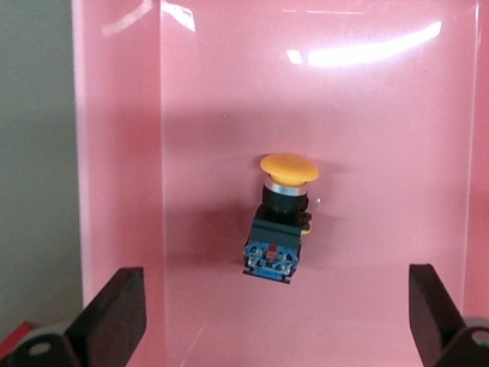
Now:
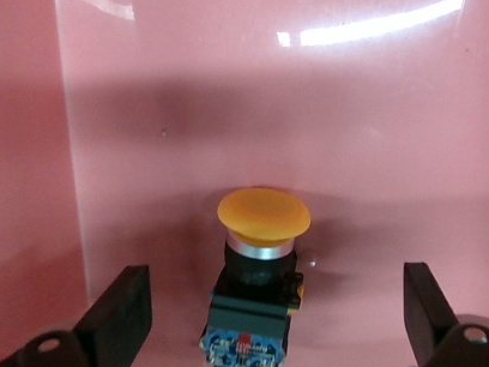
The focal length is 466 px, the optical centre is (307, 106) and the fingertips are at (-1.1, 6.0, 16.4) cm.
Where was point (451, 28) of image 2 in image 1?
[416, 56]
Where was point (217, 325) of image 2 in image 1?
[255, 239]
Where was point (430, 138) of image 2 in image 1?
[400, 128]
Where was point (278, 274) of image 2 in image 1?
[297, 206]
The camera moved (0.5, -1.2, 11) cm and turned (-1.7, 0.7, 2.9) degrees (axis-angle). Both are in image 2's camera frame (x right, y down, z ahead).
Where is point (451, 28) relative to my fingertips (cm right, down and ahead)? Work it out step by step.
Match in image 1: (416, 56)
Lens distortion: small
With the camera's turn undone = (416, 56) rotated by (1.7, -0.7, -2.9) degrees = (407, 37)
Disparity in x = 407 - 451 = -44 px
Pixels from centre = 407 - 307 = 100 px
Depth = (focal length × move right - pixels from centre × move ahead) / disparity = (466 × 0.5 - 100 × 11) / (-44) = (233 - 1100) / (-44) = -867 / (-44) = 19.7 cm
Right of the camera = (x - centre x) × depth / focal length = (451 - 307) × 19.7 / 466 = 6.1 cm
Down from the camera = (y - centre y) × depth / focal length = (28 - 106) × 19.7 / 466 = -3.3 cm
Offset = (right, down, depth) - fingertips = (6.1, -3.3, 19.7) - (-1.1, 6.0, 16.4) = (7.2, -9.3, 3.3) cm
If I closed now, would that point be between the fingertips? no
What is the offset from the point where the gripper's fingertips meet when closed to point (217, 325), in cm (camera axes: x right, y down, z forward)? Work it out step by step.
Match in image 1: (255, 239)
Lens distortion: small
With the camera's turn undone = (255, 239) rotated by (1.7, -0.7, -2.9) degrees = (256, 227)
Disparity in y = 227 - 325 = -98 px
Pixels from centre = 227 - 106 = 121 px
Depth = (focal length × move down - pixels from centre × move ahead) / disparity = (466 × (-1.2) - 121 × 11) / (-98) = (-559.2 - 1331) / (-98) = -1890.2 / (-98) = 19.3 cm
Right of the camera = (x - centre x) × depth / focal length = (217 - 307) × 19.3 / 466 = -3.7 cm
Down from the camera = (y - centre y) × depth / focal length = (325 - 106) × 19.3 / 466 = 9.1 cm
Offset = (right, down, depth) - fingertips = (-3.7, 9.1, 19.3) - (-1.1, 6.0, 16.4) = (-2.6, 3.1, 2.9) cm
If I closed now, would that point be between the fingertips? no
